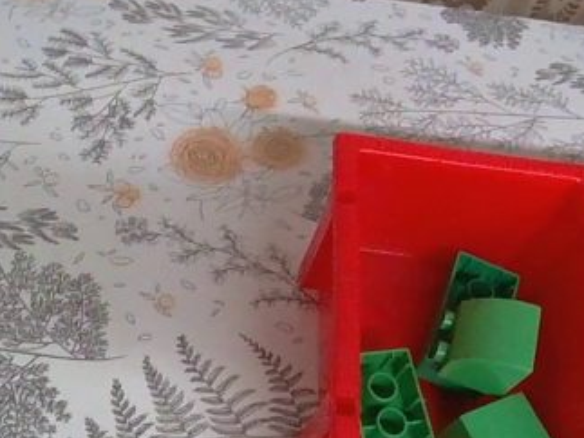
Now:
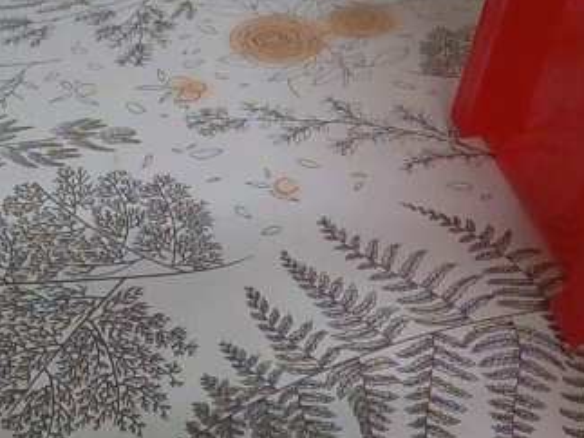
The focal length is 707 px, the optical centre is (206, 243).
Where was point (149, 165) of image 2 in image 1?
[79, 262]
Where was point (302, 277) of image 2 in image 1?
[152, 379]
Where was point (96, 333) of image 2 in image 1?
[11, 394]
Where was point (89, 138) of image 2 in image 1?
[43, 228]
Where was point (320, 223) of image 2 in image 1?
[179, 339]
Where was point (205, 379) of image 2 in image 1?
out of view
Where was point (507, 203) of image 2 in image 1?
[310, 348]
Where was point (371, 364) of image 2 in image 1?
out of view
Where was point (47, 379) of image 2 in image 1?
out of view
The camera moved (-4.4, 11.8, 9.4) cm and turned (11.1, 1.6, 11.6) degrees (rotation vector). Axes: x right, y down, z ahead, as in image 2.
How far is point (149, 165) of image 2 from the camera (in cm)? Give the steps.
Match in image 1: (79, 262)
Lens distortion: small
Corrected for the turn = (79, 262) rotated by (-11.1, -1.6, -11.6) degrees = (76, 430)
Shift in y = 430 - 165 = 265 px
Pixels from centre = 430 - 243 = 187 px
Depth = (focal length * move down - pixels from centre * move ahead) / shift = (707 * 11.8 - 187 * 9.4) / 265 = (8342.6 - 1757.8) / 265 = 6584.8 / 265 = 24.8 cm
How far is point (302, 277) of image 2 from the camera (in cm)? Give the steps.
Match in image 1: (152, 379)
Lens distortion: small
Corrected for the turn = (152, 379) rotated by (-11.1, -1.6, -11.6) degrees = (173, 539)
Shift in y = 539 - 277 = 262 px
Pixels from centre = 539 - 243 = 296 px
Depth = (focal length * move down - pixels from centre * move ahead) / shift = (707 * 11.8 - 296 * 9.4) / 262 = (8342.6 - 2782.4) / 262 = 5560.2 / 262 = 21.2 cm
